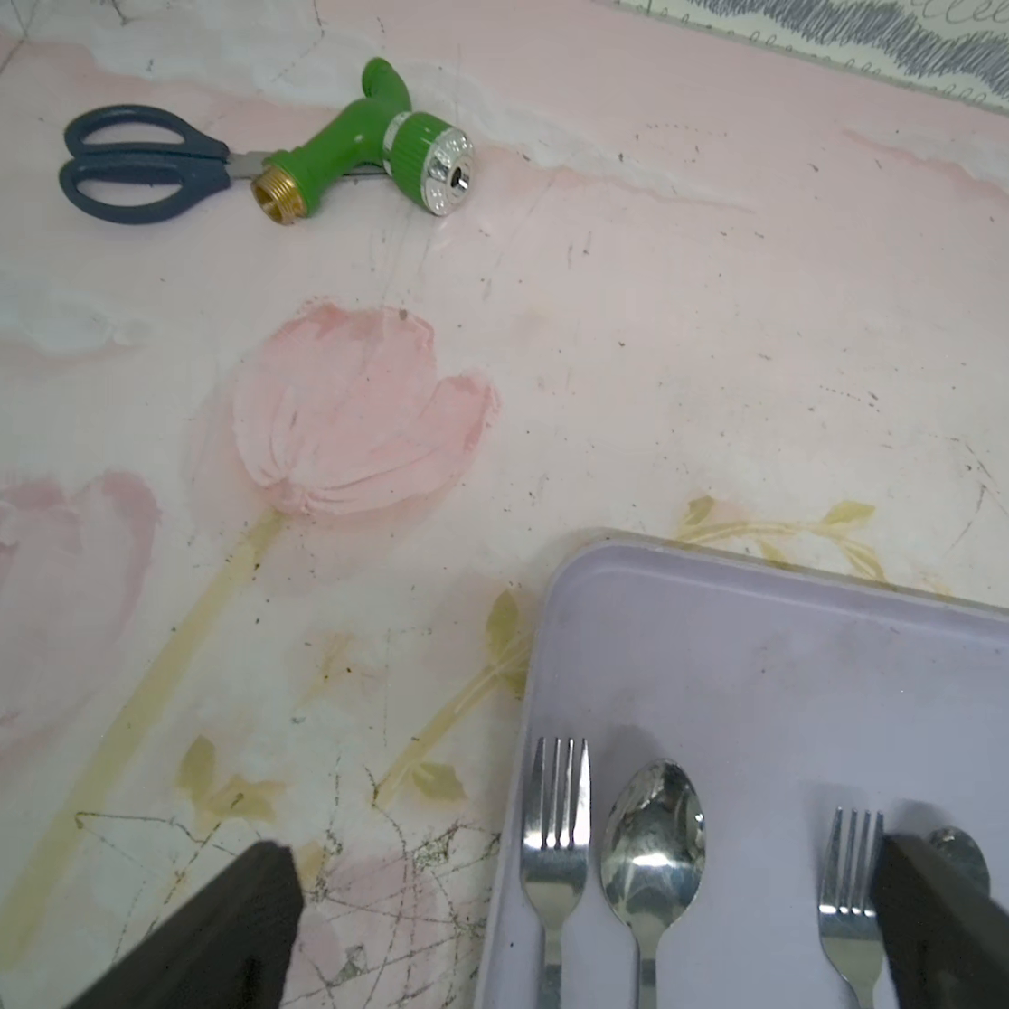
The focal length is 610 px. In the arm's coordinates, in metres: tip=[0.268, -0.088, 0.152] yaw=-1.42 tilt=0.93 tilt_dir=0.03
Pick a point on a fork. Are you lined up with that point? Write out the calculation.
Fork: pixel (557, 785)
Where the gripper would land, going straight down: (529, 859)
Offset right in the image ≈ 0.010 m
Offset up in the image ≈ 0.023 m
Image right, in the arm's axes = (cos(yaw), sin(yaw)) = (cos(-1.42), sin(-1.42)) = (0.150, -0.989)
Image up, in the arm's axes = (-sin(yaw), cos(yaw)) = (0.989, 0.150)
Move = offset right × image right + offset up × image up = 0.010 × (0.150, -0.989) + 0.023 × (0.989, 0.150) = (0.024, -0.006) m
New position = tip + move = (0.268, -0.088) + (0.024, -0.006) = (0.292, -0.094) m
Length of the move = √(0.024² + (-0.006)²) = 0.025 m
Lined up (within 0.02 m)? 0.025 ≥ 0.02, so no
